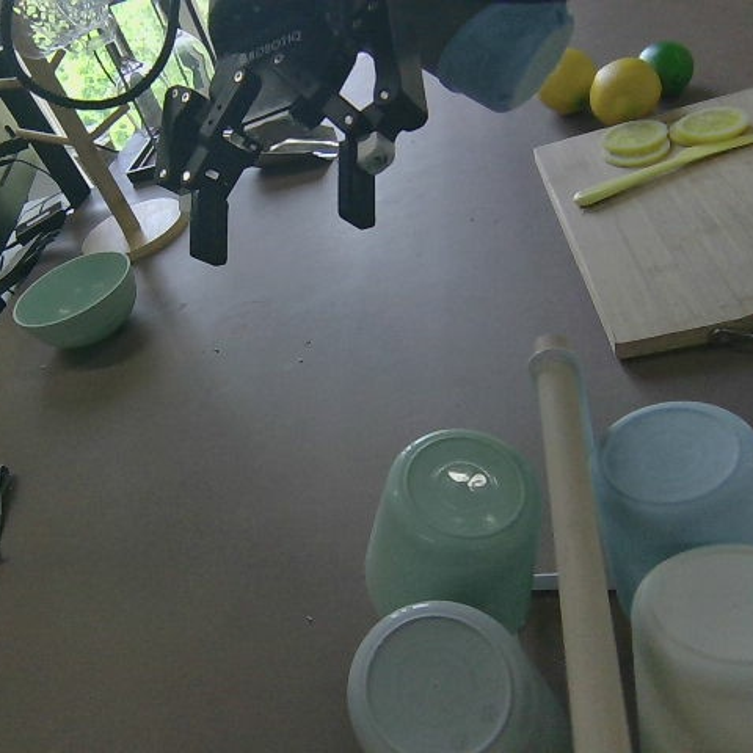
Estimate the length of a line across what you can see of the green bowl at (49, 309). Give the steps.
True size ≈ 12.8 cm
Opposite edges: (20, 326), (134, 280)
Apparent size = √((134 - 20)² + (326 - 280)²) = 123 px
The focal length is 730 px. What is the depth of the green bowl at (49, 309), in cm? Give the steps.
Depth = focal length · true size / apparent size = 730 · 12.8 / 123 = 76.0 cm
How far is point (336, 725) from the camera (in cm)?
38.7
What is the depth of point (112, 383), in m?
0.711
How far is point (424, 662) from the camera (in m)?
0.223
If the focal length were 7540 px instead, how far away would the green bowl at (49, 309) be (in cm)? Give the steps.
Depth = focal length · true size / apparent size = 7540 · 12.8 / 123 = 784.7 cm
